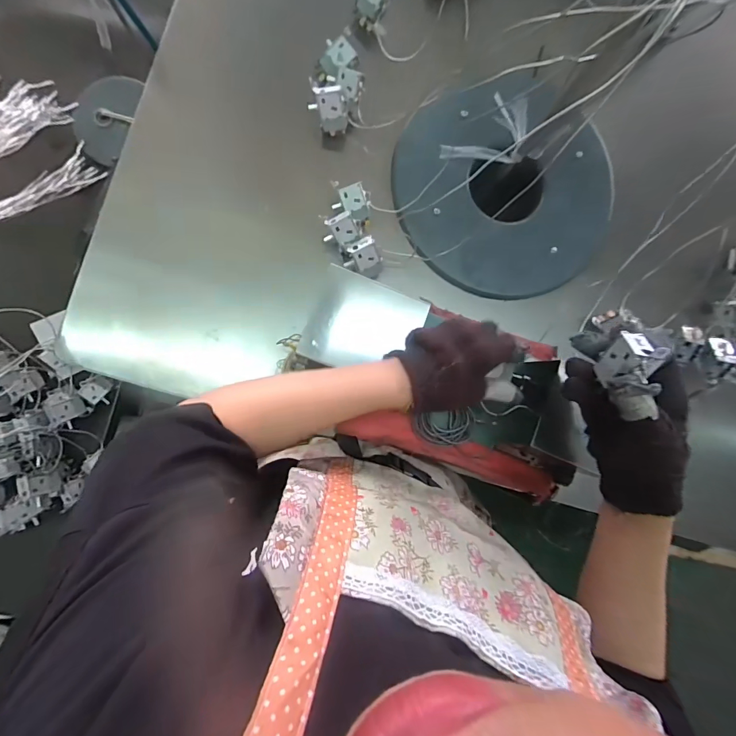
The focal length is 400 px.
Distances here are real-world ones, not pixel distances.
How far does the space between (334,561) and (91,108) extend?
824 mm

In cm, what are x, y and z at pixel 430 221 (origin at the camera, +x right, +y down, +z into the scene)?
(8.5, -19.9, 54.3)

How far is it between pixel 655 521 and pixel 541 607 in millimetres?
179

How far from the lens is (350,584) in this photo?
0.768 ft

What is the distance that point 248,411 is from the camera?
363mm

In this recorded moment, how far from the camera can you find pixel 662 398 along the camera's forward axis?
1.152 feet

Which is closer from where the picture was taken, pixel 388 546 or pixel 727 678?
pixel 388 546

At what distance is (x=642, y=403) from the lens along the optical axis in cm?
34.0

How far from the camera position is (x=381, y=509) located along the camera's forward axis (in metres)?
0.290

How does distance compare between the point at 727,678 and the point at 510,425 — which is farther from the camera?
the point at 727,678

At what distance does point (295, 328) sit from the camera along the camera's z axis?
628mm

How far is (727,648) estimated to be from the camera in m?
1.191

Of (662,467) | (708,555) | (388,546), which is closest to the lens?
(388,546)

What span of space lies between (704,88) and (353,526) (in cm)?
64.8

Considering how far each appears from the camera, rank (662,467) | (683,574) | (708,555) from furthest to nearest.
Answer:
(683,574), (708,555), (662,467)

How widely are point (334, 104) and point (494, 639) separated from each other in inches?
22.50

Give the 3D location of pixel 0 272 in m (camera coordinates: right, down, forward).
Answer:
(-0.601, -0.155, 0.652)

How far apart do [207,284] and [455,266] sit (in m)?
0.363

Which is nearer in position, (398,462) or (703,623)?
(398,462)

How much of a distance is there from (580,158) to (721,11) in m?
0.203

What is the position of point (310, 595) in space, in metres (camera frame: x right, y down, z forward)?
(-0.031, 0.123, 0.215)

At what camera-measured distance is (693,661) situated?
124.4 cm

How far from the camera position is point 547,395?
52.6 centimetres
